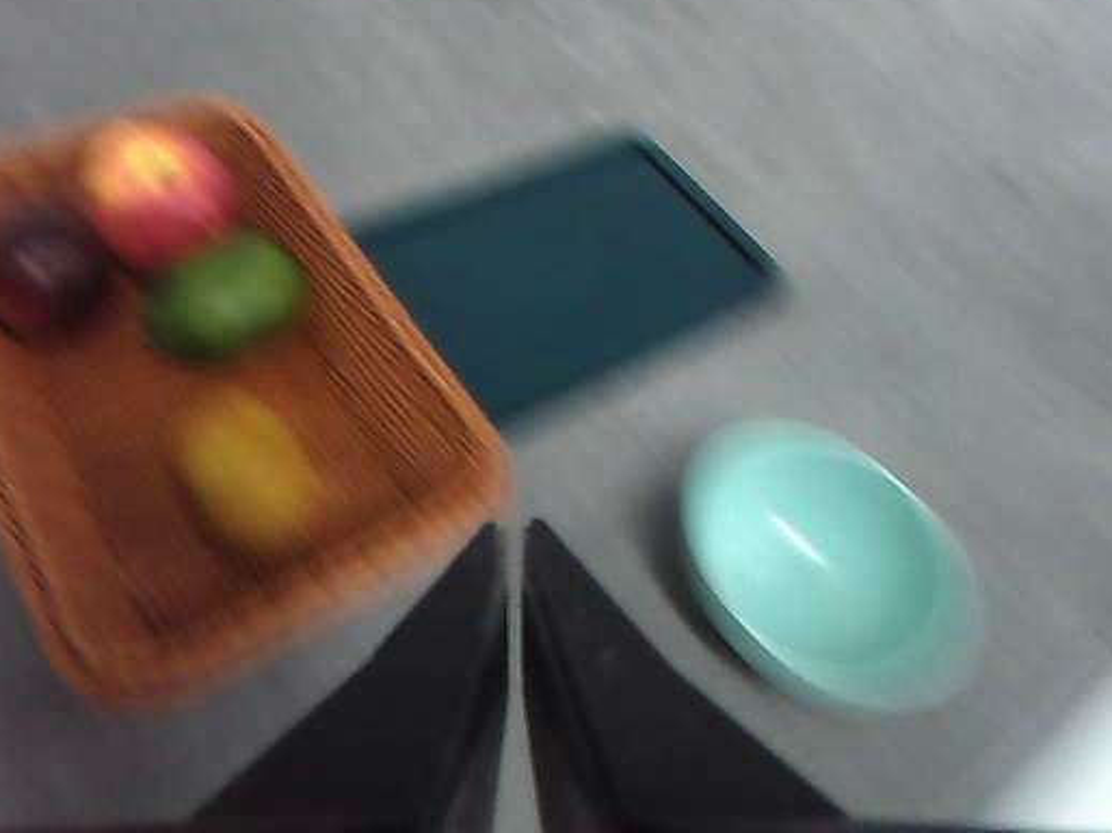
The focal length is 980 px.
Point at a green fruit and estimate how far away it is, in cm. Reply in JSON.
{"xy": [243, 291], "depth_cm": 48.1}
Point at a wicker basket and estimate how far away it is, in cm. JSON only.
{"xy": [146, 611], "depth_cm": 42.3}
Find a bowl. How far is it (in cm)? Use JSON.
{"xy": [825, 572], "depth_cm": 49.2}
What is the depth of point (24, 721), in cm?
39.7
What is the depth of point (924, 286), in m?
0.65
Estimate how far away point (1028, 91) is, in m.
0.83
